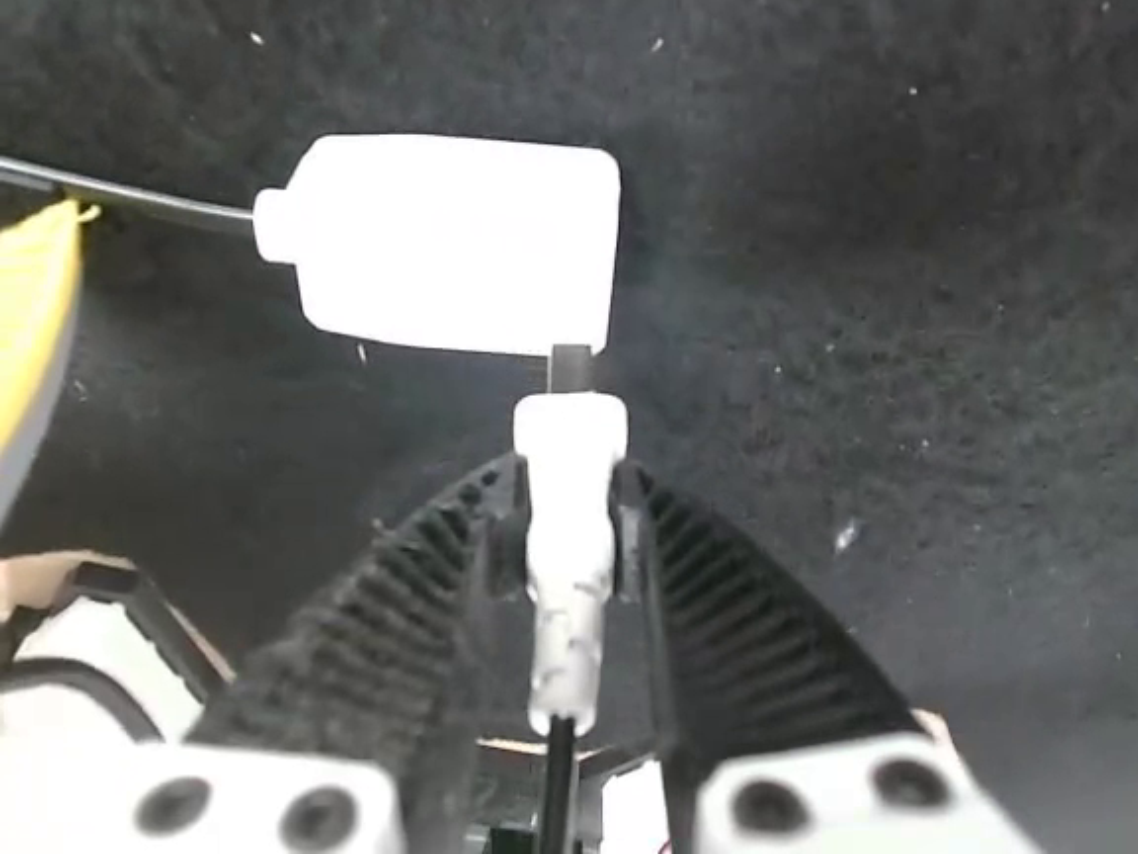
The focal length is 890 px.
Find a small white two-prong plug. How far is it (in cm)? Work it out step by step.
Location: (569, 560)
Edges: (570, 394), (570, 716)
Size in pixels = 716 - 394 = 322 px
True size ≈ 4.3 cm
Distance = focal length * true size / size in pixels = 890 * 4.3 / 322 = 11.9 cm
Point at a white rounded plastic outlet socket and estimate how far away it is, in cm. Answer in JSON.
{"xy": [451, 242], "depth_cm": 13.4}
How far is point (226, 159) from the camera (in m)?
0.142
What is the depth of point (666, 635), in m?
0.097
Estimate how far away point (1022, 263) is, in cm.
15.5
